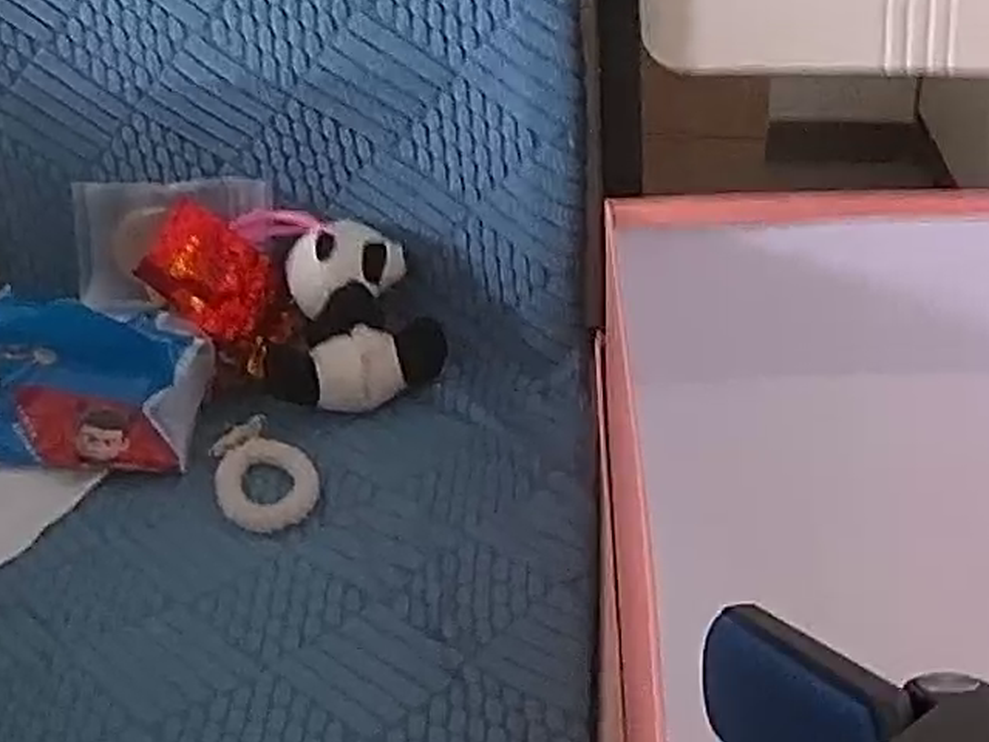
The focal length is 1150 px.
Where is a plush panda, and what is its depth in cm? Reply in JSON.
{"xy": [350, 367], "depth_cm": 61.2}
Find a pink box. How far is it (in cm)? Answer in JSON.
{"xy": [934, 428], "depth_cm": 56.7}
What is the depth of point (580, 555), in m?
0.54
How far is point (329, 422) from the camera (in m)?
0.63
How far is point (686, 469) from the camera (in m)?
0.57
